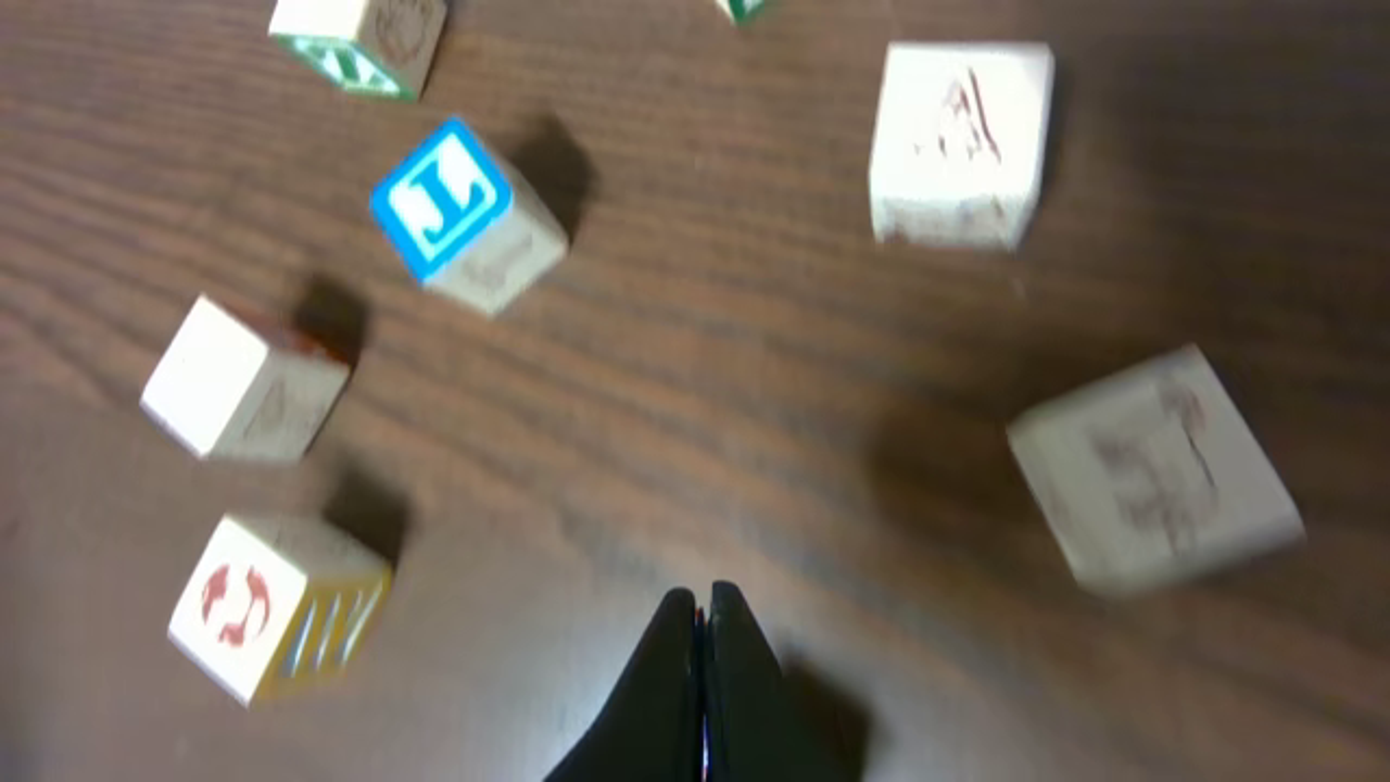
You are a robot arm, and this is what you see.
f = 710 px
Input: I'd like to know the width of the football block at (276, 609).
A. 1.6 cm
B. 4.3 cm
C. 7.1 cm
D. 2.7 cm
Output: B.
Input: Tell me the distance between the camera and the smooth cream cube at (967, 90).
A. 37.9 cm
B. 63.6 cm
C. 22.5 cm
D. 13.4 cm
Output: D.
